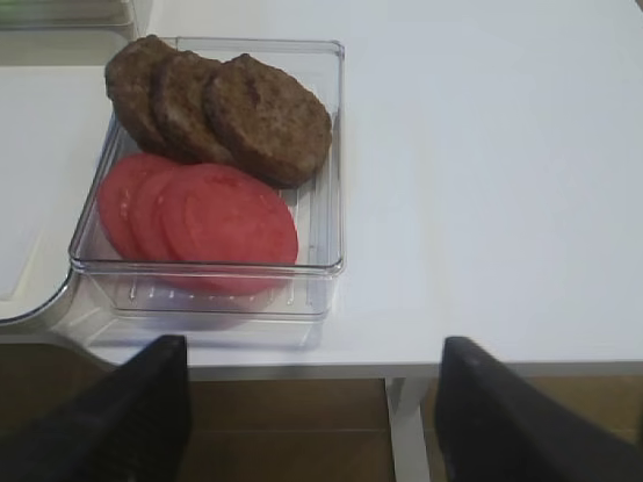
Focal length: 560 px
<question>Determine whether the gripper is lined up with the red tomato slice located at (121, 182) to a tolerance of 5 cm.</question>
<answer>no</answer>
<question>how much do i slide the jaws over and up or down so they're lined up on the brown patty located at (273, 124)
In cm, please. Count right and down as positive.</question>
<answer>[-2.5, -1.7]</answer>
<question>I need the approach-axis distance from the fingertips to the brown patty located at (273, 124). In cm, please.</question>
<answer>25.3</answer>
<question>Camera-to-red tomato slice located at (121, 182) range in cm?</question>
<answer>30.5</answer>
